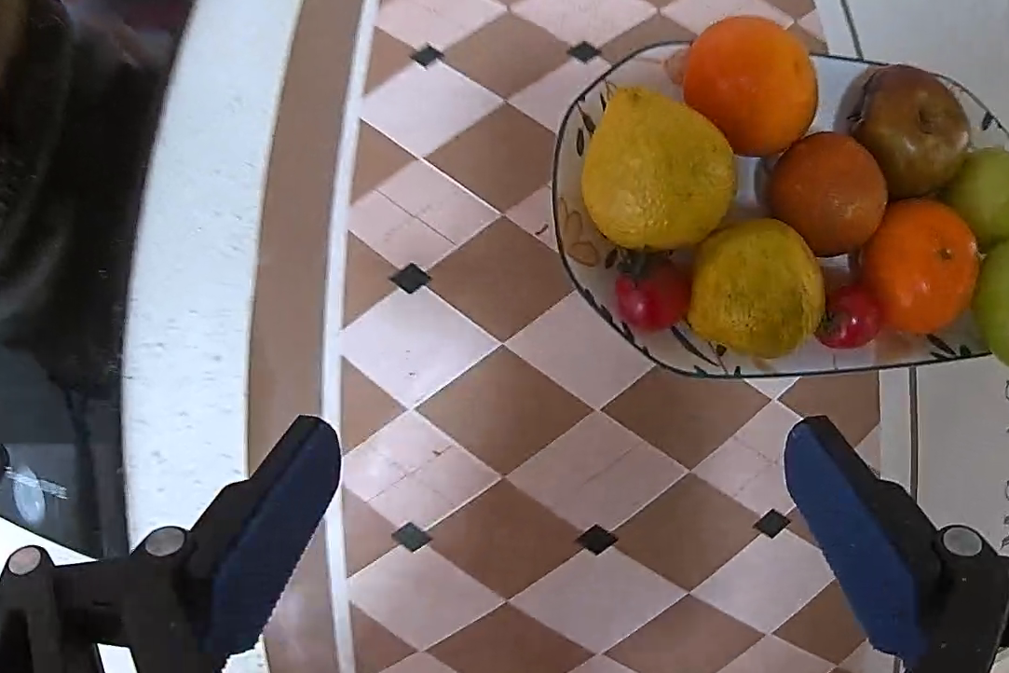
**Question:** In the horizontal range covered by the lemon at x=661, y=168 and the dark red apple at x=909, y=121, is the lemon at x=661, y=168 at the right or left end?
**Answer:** left

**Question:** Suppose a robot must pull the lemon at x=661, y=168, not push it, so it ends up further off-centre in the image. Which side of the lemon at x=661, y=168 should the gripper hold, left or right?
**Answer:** right

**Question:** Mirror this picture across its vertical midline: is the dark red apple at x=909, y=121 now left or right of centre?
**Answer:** left

